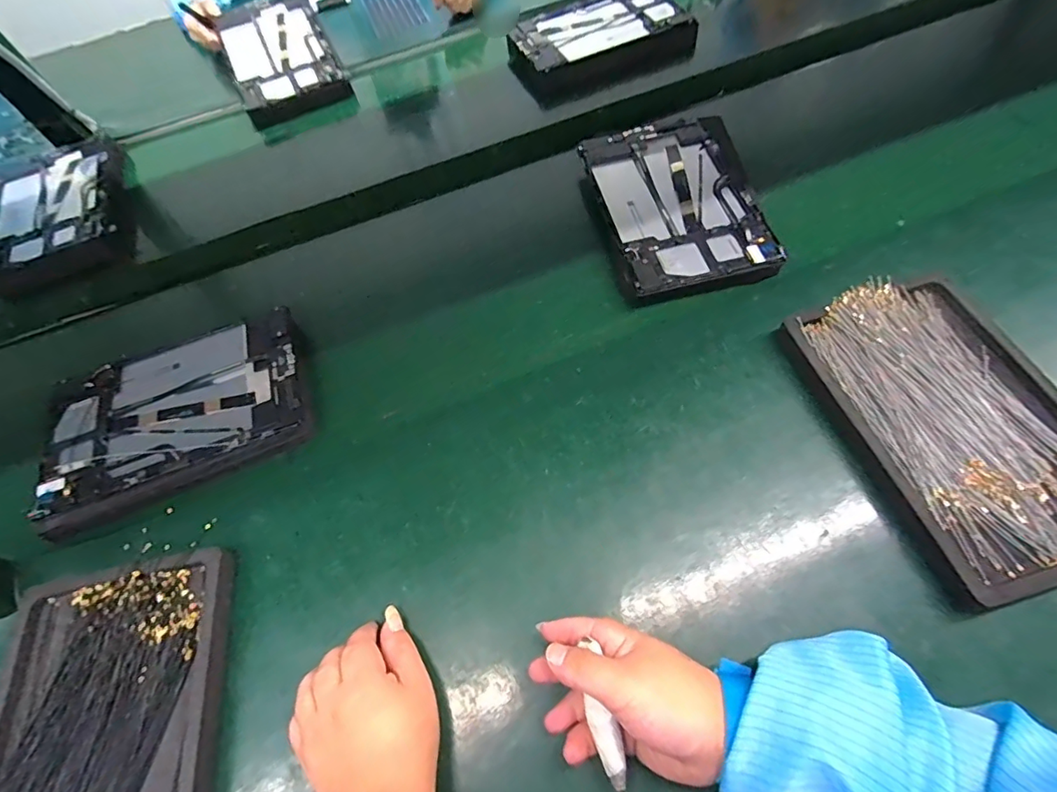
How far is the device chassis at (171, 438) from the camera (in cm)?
46.9
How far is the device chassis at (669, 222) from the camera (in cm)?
54.0
